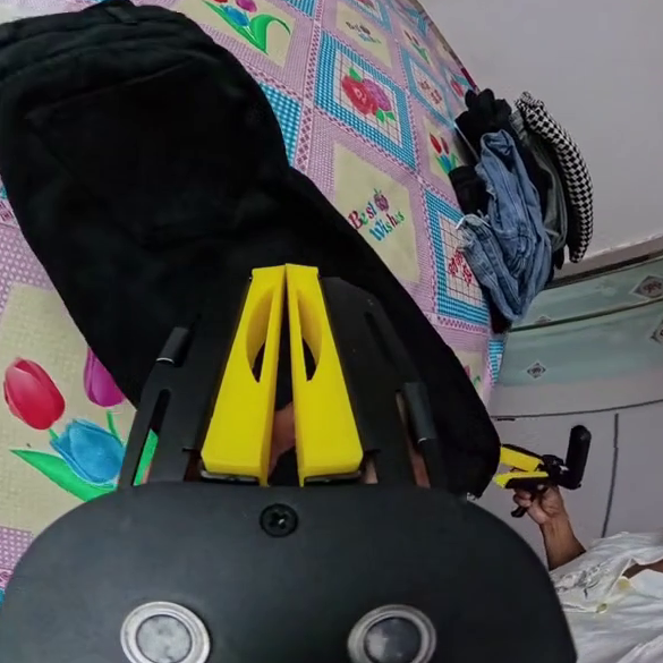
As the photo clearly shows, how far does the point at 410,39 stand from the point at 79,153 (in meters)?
1.149

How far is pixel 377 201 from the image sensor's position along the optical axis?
460 mm

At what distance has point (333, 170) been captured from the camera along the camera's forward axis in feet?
1.311

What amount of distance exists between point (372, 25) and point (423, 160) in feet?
1.480

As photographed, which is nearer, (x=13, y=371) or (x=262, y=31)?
(x=13, y=371)

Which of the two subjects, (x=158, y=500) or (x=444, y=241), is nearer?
(x=158, y=500)

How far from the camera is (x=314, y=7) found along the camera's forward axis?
0.437 metres

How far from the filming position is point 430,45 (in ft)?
2.933

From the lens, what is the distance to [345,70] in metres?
0.463

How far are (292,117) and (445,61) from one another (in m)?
1.120

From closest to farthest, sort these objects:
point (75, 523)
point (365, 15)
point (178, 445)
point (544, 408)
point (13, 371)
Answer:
point (75, 523)
point (178, 445)
point (13, 371)
point (365, 15)
point (544, 408)

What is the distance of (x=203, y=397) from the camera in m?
0.075

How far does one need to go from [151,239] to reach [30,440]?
0.178 m

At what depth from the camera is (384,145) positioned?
50.3 centimetres

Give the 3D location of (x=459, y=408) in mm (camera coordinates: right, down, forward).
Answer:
(191, 118, 459)

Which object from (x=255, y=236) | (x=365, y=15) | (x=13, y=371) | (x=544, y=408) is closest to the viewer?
(x=13, y=371)

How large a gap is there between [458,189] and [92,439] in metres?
0.803

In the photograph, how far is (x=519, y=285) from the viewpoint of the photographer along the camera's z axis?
67.8cm

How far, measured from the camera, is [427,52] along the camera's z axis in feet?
2.772

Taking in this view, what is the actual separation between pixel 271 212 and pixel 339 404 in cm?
24.2

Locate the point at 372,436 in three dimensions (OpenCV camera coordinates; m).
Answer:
(0.010, 0.025, 0.074)

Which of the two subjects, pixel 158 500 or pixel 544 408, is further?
pixel 544 408

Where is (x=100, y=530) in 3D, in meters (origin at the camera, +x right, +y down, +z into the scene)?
(-0.040, 0.039, 0.043)
